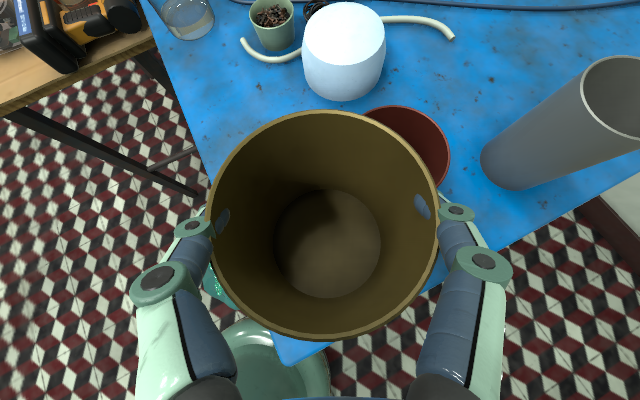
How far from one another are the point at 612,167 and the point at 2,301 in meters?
1.937

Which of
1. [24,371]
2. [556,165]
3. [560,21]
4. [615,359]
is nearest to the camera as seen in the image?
[556,165]

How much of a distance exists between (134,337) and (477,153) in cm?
131.8

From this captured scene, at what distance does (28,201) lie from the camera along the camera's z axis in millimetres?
1126

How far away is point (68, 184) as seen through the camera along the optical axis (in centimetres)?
113.7

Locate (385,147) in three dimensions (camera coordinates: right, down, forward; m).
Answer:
(0.027, -0.021, 0.094)

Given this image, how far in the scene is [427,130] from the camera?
212 mm

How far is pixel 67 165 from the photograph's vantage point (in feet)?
3.817

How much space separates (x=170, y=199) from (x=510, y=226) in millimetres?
1238

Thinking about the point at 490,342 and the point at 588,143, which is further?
the point at 588,143

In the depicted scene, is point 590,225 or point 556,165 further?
point 590,225

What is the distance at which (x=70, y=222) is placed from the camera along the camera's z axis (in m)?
1.087

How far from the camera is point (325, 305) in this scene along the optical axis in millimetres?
121

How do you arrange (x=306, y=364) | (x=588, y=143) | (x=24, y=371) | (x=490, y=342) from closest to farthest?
1. (x=490, y=342)
2. (x=588, y=143)
3. (x=306, y=364)
4. (x=24, y=371)

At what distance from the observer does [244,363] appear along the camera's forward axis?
624mm

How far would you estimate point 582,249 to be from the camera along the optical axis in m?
0.934

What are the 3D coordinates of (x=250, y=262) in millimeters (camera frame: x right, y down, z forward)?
(-32, 29, 107)

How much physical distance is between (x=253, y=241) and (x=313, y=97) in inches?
9.12

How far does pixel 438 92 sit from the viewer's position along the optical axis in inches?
11.25

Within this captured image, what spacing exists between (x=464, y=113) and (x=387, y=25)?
16.2cm

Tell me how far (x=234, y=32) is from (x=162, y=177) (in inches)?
28.33

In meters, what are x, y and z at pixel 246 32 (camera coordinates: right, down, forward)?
(-0.104, -0.237, 0.326)

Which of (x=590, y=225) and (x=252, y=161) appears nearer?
(x=252, y=161)
